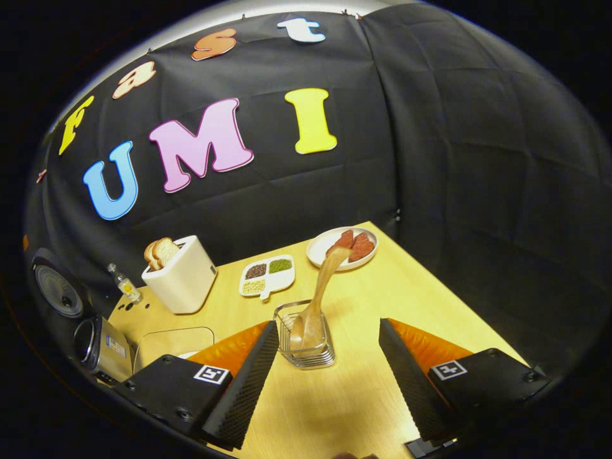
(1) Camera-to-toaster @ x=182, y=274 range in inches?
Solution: 17.3
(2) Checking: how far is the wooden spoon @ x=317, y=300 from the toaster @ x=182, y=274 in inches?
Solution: 14.7
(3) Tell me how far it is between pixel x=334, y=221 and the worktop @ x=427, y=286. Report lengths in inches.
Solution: 21.6
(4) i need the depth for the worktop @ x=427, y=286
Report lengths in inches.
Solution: 13.9
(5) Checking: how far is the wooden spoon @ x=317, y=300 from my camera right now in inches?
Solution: 10.5
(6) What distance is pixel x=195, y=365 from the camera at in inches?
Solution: 2.6
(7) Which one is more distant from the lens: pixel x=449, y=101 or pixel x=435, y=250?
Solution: pixel x=435, y=250
